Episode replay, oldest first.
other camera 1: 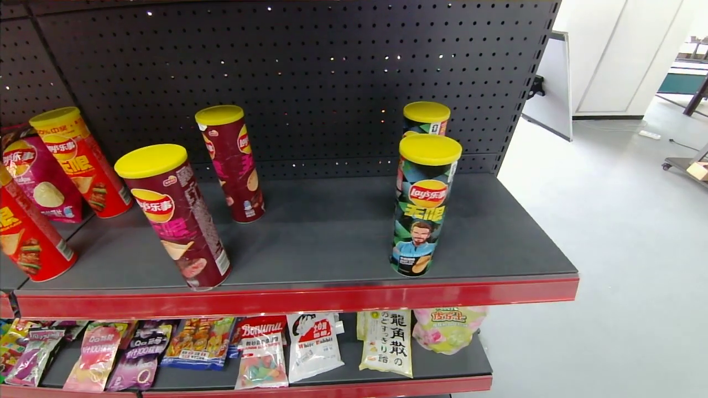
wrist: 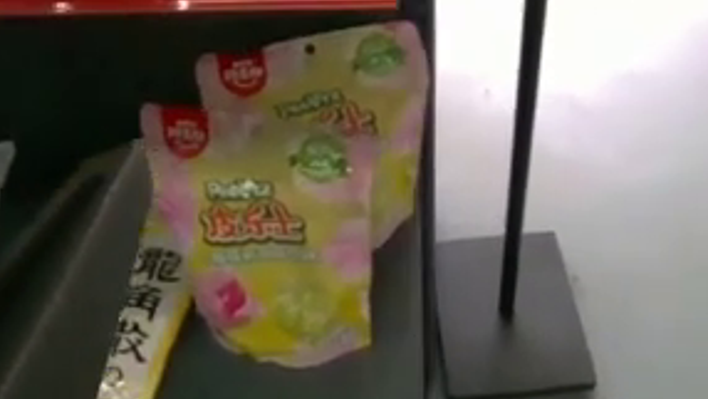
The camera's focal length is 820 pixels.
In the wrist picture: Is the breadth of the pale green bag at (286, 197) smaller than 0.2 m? yes
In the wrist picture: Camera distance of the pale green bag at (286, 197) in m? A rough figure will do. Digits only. 0.56
